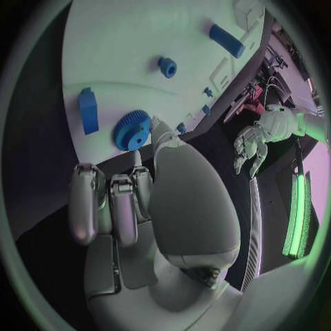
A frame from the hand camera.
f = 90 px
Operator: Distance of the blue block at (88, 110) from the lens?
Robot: roughly 0.046 m
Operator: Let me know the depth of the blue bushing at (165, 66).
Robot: roughly 0.062 m
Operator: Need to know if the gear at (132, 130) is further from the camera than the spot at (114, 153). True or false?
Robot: false
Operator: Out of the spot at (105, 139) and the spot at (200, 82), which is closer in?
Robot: the spot at (105, 139)
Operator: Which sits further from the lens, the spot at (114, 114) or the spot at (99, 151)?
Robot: the spot at (99, 151)
